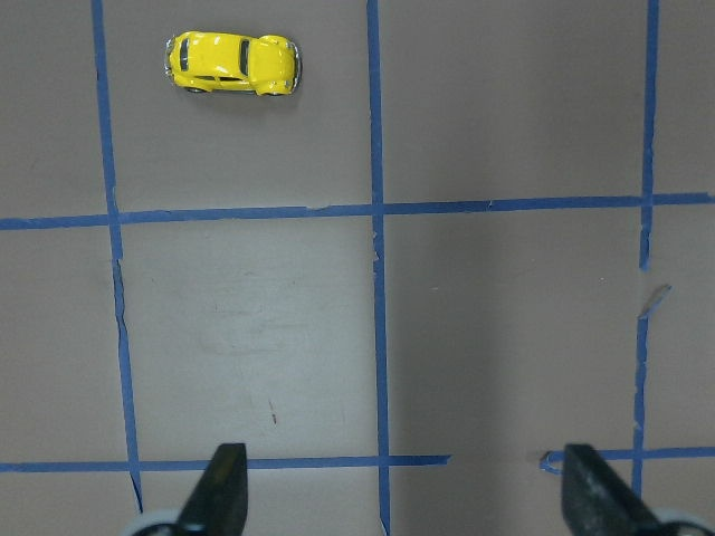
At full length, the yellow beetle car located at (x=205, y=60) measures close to twelve centimetres.
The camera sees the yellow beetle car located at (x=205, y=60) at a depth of forty-three centimetres.
